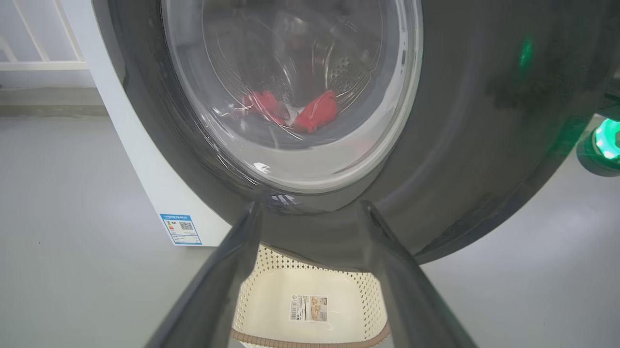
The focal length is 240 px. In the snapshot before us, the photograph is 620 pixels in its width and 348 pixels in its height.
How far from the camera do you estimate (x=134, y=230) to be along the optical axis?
0.661 m

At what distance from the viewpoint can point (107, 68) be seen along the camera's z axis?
328 mm

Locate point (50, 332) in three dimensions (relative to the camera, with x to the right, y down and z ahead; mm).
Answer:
(-534, 340, 449)

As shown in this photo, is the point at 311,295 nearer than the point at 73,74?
Yes

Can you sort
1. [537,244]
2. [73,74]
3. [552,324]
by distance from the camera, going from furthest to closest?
[73,74] > [537,244] > [552,324]

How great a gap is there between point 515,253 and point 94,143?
1.559m

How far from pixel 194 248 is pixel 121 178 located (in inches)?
17.42

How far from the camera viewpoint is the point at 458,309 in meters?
0.513

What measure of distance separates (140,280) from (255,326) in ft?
1.005

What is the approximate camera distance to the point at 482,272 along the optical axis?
585 mm

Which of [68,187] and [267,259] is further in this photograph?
[68,187]

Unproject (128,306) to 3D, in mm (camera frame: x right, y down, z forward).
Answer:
(-398, 304, 504)

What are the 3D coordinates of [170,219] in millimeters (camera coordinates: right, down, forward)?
(-316, 116, 538)

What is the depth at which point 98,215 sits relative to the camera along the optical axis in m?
0.693

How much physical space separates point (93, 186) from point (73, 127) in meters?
0.548

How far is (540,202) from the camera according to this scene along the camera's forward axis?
2.570ft

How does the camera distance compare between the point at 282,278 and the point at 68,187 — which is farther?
the point at 68,187

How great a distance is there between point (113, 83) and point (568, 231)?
3.888ft

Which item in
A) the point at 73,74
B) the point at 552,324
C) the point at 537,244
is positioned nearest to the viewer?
the point at 552,324

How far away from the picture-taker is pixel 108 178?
817mm

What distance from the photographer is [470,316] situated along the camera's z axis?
19.84 inches

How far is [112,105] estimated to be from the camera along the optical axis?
0.365m

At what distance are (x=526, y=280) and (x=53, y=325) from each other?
109.2 centimetres
